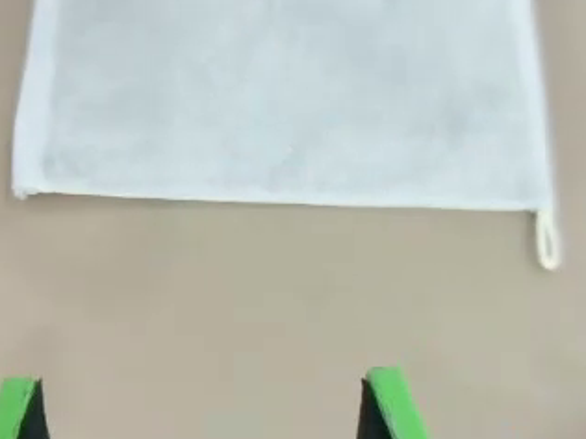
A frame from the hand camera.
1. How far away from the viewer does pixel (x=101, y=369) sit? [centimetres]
Pixel (x=101, y=369) is at a depth of 36.0 centimetres.
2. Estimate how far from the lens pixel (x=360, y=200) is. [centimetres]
Pixel (x=360, y=200) lies at roughly 40.6 centimetres from the camera.
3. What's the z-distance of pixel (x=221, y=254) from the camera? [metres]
Measured from the camera, pixel (x=221, y=254) is 0.385 metres away.
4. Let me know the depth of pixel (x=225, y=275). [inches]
From where the picture was taken, pixel (x=225, y=275) is about 15.1 inches away.
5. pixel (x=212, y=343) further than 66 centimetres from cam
no
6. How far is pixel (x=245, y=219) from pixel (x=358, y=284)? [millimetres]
Measured in 3D, the distance from pixel (x=245, y=219) to pixel (x=358, y=284) is 77 millimetres.
